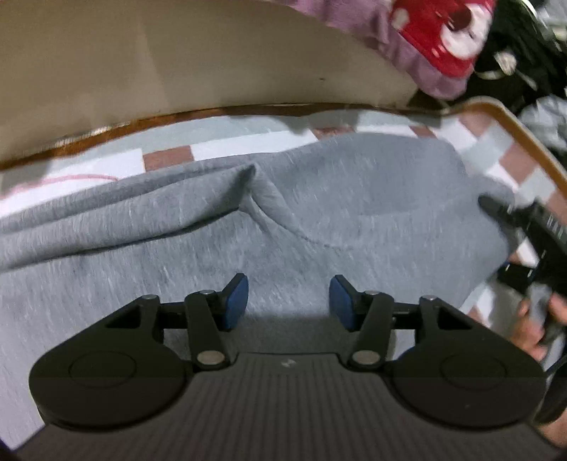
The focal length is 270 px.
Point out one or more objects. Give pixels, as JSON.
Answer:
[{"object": "grey sweatshirt", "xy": [319, 213]}]

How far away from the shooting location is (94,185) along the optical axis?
16.9 cm

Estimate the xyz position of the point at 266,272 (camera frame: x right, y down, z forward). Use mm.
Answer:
(-13, 32, 166)

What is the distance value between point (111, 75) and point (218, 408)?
0.711 feet

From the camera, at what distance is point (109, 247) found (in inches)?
5.95

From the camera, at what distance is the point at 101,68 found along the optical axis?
0.441ft

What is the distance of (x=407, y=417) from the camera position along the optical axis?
3.9 cm

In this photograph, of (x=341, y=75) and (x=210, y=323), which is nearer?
(x=210, y=323)

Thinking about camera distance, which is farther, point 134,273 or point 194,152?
point 194,152

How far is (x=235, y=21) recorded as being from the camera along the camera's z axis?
153mm

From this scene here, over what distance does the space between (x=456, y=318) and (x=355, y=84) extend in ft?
0.889

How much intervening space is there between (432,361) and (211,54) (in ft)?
0.746

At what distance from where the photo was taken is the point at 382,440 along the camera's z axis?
0.034 meters

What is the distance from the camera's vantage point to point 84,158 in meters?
0.177

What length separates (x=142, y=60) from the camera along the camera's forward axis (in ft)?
0.488

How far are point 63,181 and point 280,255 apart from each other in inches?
7.54

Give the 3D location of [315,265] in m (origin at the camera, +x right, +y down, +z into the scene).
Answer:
(0.019, 0.029, 0.174)

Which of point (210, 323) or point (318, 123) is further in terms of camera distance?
point (318, 123)
